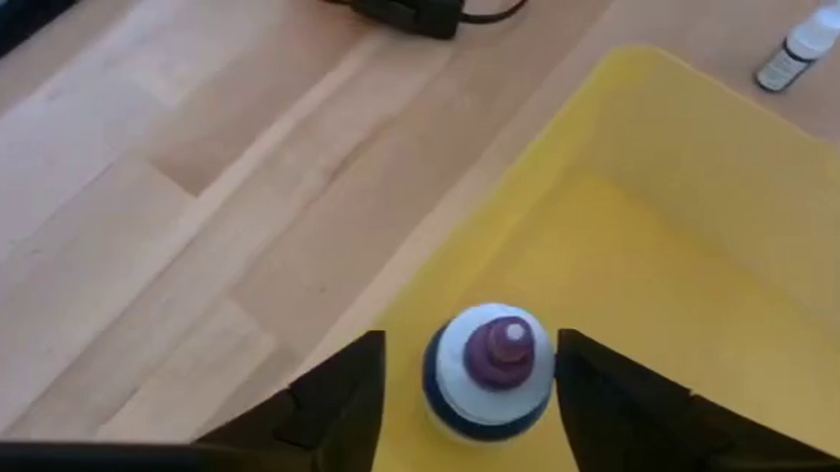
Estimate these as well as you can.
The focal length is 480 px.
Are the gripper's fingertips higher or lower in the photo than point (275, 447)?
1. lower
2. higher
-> 2
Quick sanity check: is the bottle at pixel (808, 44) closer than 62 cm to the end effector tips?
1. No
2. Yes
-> 2
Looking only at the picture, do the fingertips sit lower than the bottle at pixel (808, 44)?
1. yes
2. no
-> 1
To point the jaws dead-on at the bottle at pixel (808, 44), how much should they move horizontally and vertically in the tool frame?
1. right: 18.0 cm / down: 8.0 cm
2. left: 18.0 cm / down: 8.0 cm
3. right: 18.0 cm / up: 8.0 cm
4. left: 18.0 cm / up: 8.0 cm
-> 3
